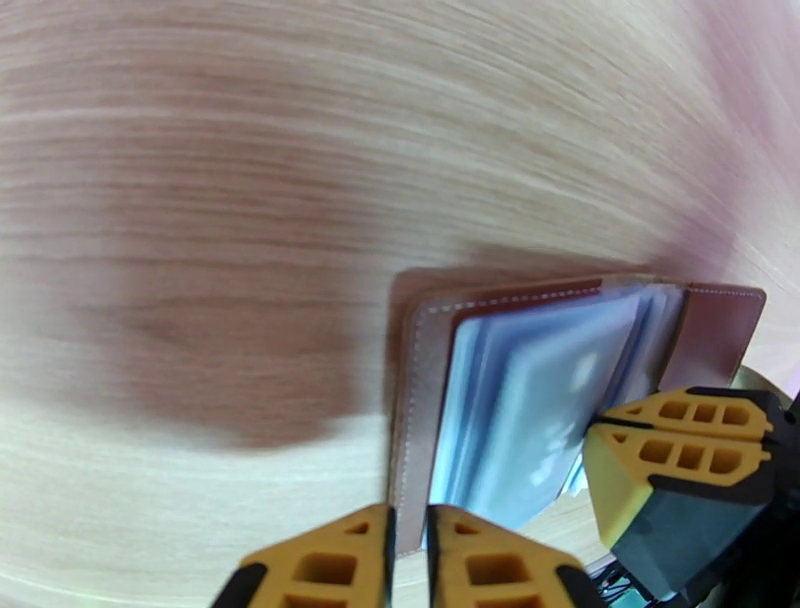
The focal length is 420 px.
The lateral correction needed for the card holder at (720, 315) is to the right.
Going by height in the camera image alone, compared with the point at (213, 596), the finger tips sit higher.
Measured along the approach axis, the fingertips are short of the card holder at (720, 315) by 5.9 cm.
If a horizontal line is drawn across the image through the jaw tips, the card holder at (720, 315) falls above it.
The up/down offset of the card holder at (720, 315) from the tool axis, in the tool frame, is 2.3 cm up.
